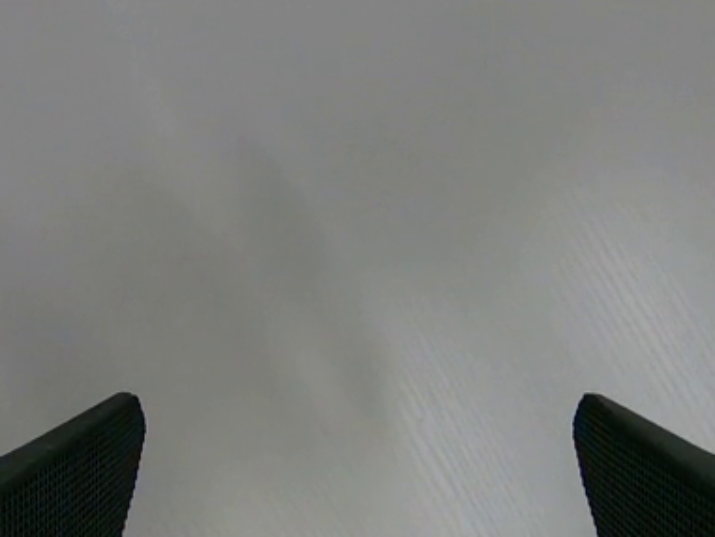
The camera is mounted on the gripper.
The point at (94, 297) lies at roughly 32.7 cm from the camera.
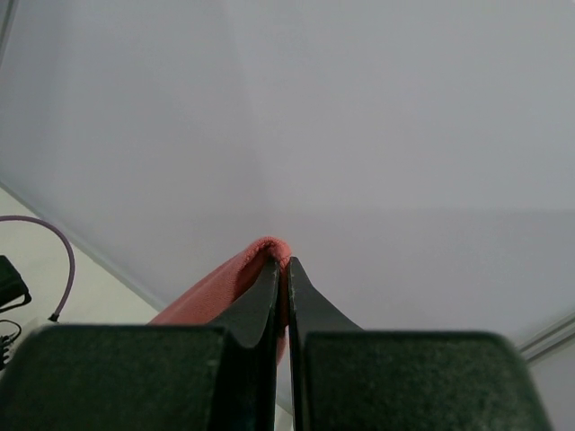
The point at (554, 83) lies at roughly 51.3 cm from the camera.
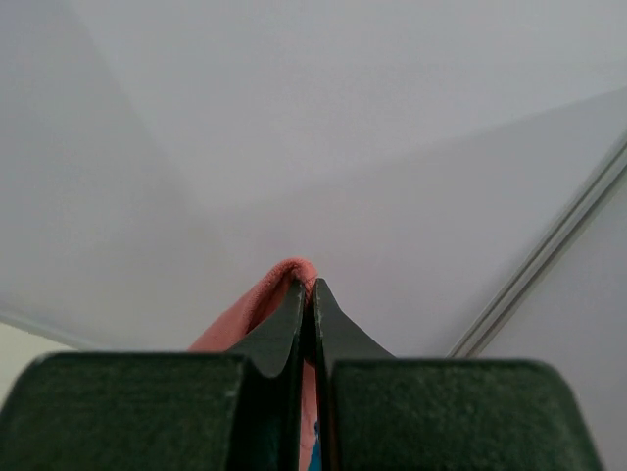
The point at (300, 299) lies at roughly 11.5 cm from the camera.
